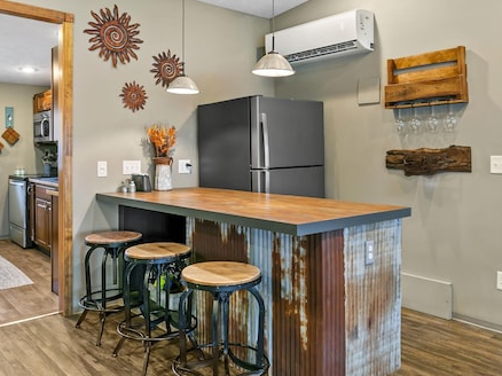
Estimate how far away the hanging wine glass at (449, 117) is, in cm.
305.7
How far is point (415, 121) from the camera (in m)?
3.271
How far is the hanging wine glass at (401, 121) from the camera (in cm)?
338.0
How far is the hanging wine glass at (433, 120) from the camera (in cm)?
315.8
